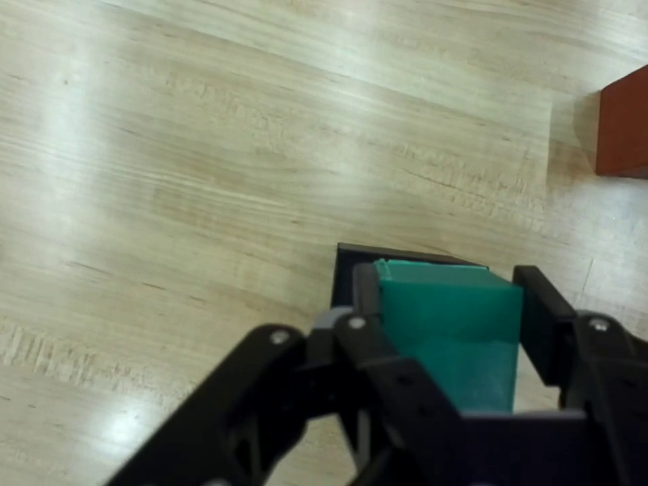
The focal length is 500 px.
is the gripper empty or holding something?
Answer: holding something
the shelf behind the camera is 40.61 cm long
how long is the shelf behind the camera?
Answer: the shelf is 40.61 cm long.
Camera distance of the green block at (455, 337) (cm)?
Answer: 15.2 centimetres
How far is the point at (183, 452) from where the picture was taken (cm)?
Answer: 8.4 centimetres
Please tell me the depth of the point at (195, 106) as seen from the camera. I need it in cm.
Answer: 28.7 centimetres
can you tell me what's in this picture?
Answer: a black robot gripper is holding a green block above a light wood surface, with a dark object beneath it and part of a reddish-brown block at the right edge.
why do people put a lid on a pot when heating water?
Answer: a lid traps the heat so the water boils faster.
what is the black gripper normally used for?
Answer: grabbing and moving objects
